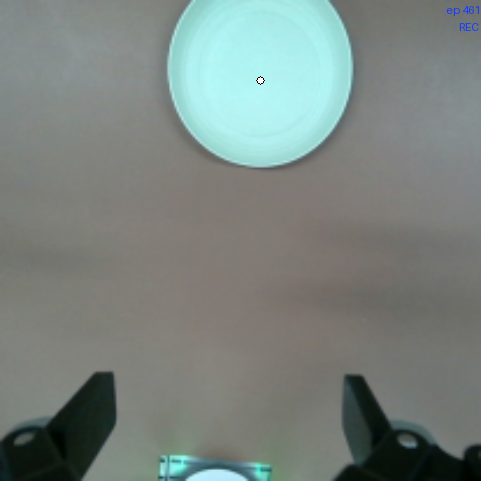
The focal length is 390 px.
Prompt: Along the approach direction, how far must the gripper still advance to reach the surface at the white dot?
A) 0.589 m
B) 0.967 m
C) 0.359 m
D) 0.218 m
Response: C)

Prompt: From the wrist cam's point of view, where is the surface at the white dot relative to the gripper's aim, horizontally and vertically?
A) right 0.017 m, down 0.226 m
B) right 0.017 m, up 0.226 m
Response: B)

